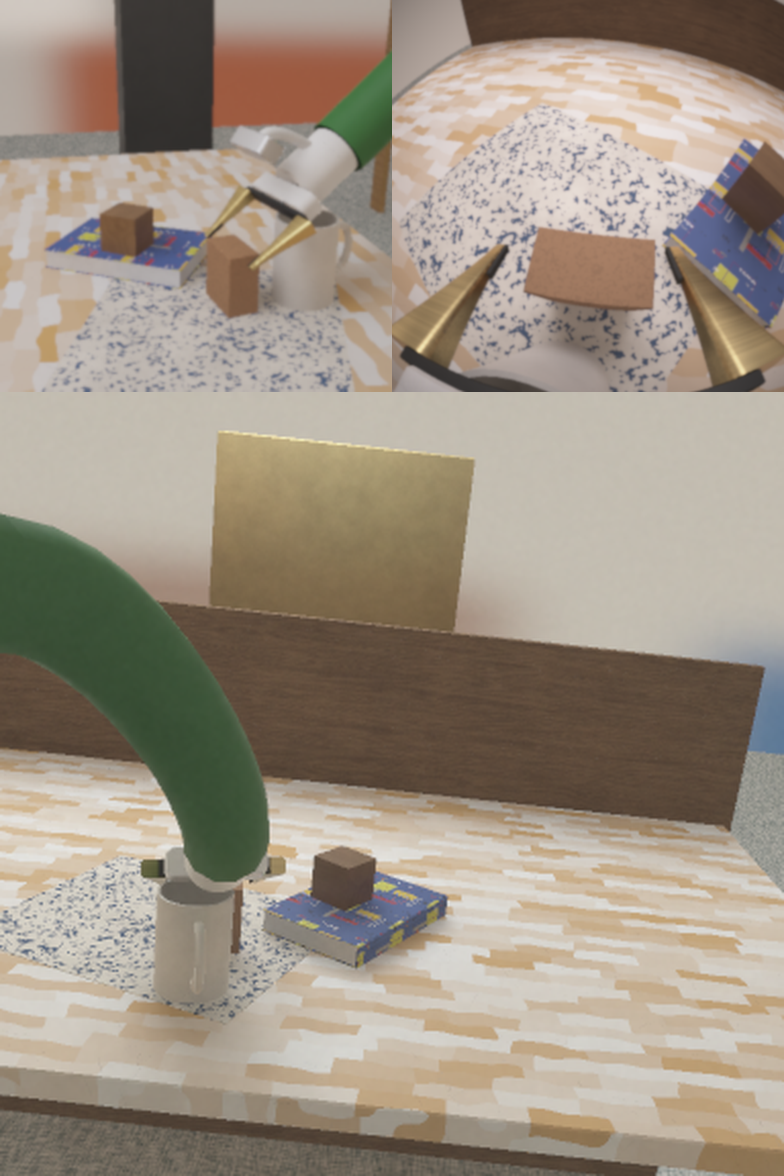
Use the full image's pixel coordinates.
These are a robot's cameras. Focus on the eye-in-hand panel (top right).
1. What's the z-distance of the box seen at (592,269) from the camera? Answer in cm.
The depth is 9.8 centimeters.
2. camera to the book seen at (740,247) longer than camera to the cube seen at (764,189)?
yes
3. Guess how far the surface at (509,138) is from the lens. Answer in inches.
Looks like 10.4 inches.
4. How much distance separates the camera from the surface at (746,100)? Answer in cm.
It's roughly 32.7 centimeters from the lens.
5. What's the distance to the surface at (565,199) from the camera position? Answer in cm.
It's 20.8 centimeters away.
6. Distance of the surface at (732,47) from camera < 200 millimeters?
no
